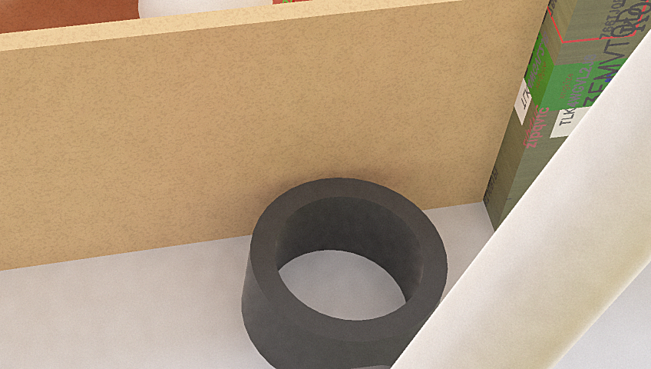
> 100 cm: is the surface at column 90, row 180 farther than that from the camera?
No.
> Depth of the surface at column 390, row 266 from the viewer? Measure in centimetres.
About 91.5 cm.
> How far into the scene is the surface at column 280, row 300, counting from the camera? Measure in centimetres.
About 84.3 cm.
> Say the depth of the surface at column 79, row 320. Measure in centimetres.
About 87.7 cm.
